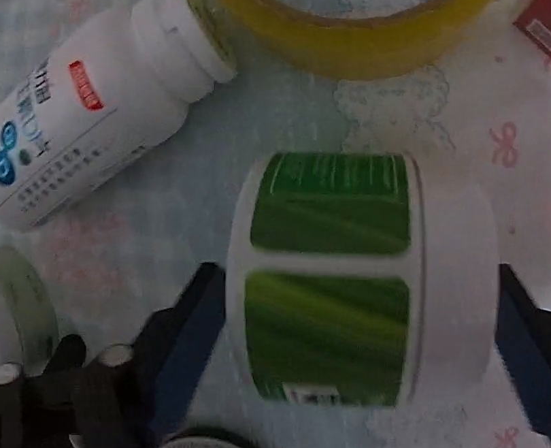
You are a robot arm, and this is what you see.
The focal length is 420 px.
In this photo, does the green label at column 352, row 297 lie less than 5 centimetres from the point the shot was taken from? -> No
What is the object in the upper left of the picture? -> A white bottle with a cap
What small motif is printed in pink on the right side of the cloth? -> The cloth is printed with small pink bows.
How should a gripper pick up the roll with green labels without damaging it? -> It should close gently on the sides of the roll so that the labels are not creased or torn.
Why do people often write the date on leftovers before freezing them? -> The date helps them to know how long the food has been stored and when it should be eaten.
